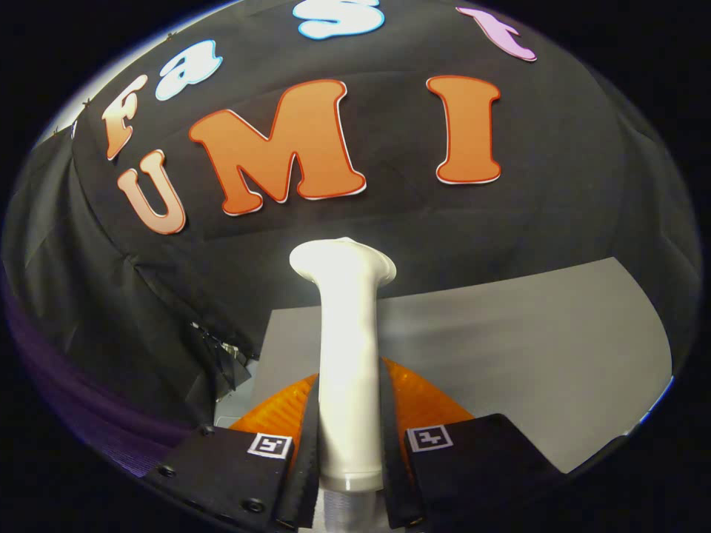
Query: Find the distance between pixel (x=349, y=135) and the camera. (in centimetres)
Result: Approx. 40.9 centimetres.
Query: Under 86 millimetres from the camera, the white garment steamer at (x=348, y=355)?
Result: No.
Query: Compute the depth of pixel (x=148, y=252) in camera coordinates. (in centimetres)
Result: Approx. 66.4 centimetres.
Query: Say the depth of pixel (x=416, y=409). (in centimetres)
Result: Approx. 8.5 centimetres.
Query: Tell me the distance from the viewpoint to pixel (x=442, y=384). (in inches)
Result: Approx. 7.0 inches.
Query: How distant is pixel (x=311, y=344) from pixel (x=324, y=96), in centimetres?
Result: Approx. 47.0 centimetres.
